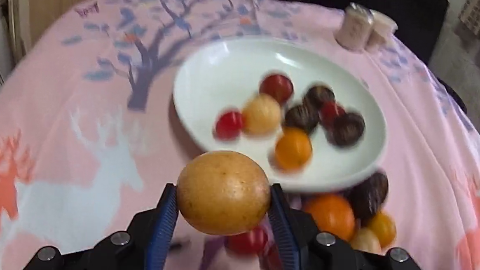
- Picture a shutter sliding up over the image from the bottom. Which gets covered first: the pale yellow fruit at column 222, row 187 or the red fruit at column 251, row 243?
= the red fruit
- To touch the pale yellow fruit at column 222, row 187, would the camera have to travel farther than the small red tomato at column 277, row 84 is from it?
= no
